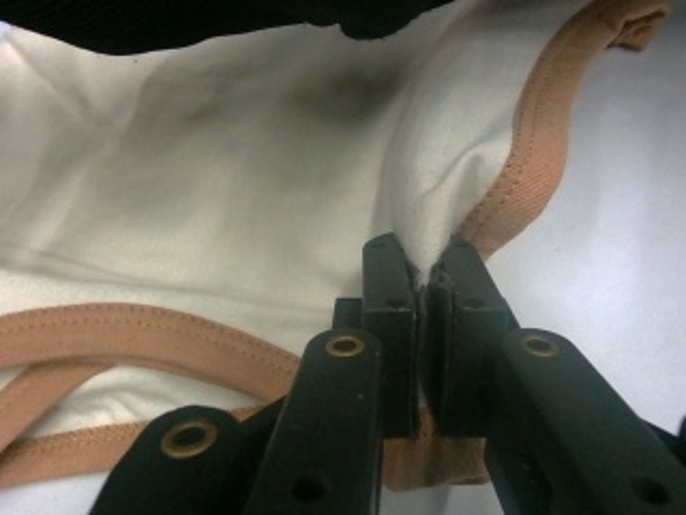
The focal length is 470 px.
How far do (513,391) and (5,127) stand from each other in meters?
0.186

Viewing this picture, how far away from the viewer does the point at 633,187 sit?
11.8 cm

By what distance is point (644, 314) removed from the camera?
0.342 feet

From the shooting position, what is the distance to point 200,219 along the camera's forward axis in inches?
5.01

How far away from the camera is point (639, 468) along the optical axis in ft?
0.155

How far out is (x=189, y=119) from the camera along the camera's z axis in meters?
0.154

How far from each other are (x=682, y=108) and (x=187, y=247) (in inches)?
5.60

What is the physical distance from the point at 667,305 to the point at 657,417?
0.086 ft

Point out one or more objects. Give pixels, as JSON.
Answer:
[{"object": "cloth", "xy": [183, 215]}]

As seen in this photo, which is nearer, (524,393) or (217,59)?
(524,393)

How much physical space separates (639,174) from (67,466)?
151 mm

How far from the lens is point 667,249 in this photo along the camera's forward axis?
0.359 feet

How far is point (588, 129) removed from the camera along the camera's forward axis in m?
0.129

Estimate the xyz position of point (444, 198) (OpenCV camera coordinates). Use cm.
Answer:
(2.2, -1.2, 9.8)

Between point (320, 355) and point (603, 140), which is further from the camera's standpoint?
point (603, 140)

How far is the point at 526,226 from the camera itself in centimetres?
10.9

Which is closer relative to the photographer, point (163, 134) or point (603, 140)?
point (603, 140)

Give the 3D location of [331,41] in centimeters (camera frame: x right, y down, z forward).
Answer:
(-0.4, -7.5, 16.1)
